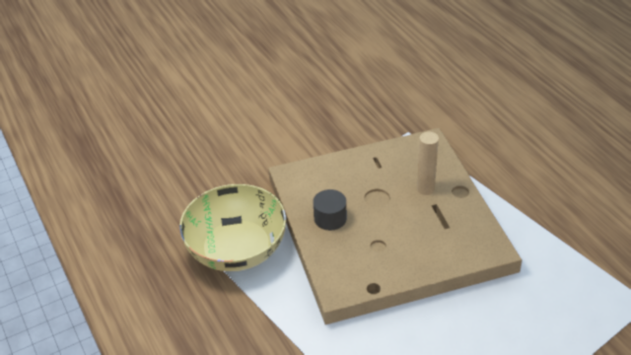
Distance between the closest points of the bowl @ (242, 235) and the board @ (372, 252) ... 0.3 in
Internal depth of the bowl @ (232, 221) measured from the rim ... 1.3 in
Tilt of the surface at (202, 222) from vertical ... 40 degrees
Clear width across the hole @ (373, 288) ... 0.5 in
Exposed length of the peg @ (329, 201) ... 1.0 in
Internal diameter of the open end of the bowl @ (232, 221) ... 3.9 in
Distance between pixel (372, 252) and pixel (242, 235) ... 5.4 in
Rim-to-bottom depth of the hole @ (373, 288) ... 0.5 in
